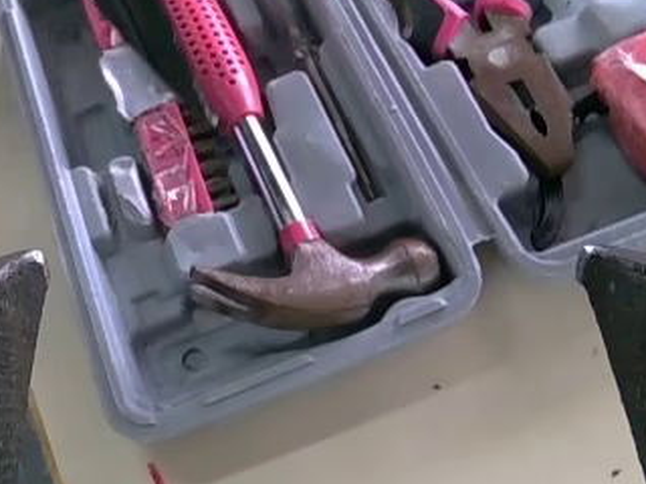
Give the range difference of the slim dark screwdriver located at (295, 33) relative to the spot at pixel (521, 382).
[a] 0.042 m [b] 0.022 m
a
Please report how much more distance separates the camera from the spot at pixel (289, 132) than from the spot at pixel (3, 434).
[a] 0.280 m [b] 0.183 m [c] 0.429 m
b
Work out how far the hammer located at (247, 142) is from the spot at pixel (19, 73).
[a] 0.142 m [b] 0.214 m [c] 0.094 m [d] 0.323 m
c
How far is the slim dark screwdriver located at (295, 33) from the spot at pixel (521, 382)?
[a] 0.208 m [b] 0.144 m
b
Need depth of the hammer located at (247, 142) from the camera.
[a] 0.526 m [b] 0.268 m
b
How far does the pliers located at (497, 33) sit from the spot at pixel (3, 434)?
[a] 0.382 m [b] 0.232 m [c] 0.141 m
b
Depth of the spot at pixel (19, 73) from the viewer?
[a] 0.285 m [b] 0.523 m
a
how far away is the pliers located at (497, 33) from the camera in this shot
[a] 1.041 m [b] 0.275 m [c] 2.025 m [d] 0.535 m
b
